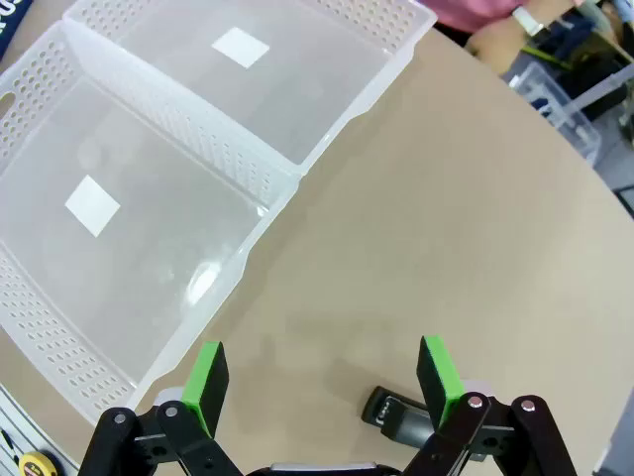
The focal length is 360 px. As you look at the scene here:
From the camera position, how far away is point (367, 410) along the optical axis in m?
0.271

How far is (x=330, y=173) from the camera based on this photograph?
30.8 cm

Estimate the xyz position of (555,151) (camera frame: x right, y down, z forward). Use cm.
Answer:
(28.2, -11.1, 35.1)

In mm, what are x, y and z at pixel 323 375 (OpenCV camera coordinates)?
(5, 105, 278)

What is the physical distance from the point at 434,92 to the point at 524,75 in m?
1.460

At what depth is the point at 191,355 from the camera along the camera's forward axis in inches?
10.51

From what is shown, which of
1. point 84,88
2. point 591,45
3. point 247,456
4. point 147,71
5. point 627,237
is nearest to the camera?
point 147,71

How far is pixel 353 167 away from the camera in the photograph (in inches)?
12.25

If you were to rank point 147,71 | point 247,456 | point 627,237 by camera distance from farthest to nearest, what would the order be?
point 627,237
point 247,456
point 147,71

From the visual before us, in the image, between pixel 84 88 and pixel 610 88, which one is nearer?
pixel 84 88

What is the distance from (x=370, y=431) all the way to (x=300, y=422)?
6.1cm

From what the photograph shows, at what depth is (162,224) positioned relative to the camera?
0.915 ft

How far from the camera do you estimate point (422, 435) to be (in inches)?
9.33

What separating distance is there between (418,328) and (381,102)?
213 mm

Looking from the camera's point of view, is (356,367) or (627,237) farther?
(627,237)

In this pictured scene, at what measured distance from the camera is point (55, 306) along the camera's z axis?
0.831 feet

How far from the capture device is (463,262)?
1.017 ft

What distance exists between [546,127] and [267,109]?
0.324 metres

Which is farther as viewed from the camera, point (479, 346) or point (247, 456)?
point (479, 346)

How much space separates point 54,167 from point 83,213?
64 mm

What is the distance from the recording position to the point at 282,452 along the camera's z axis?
0.862 ft

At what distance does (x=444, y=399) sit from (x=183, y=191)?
10.11 inches

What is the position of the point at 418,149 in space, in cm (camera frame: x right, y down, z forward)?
(9.6, -9.0, 32.3)
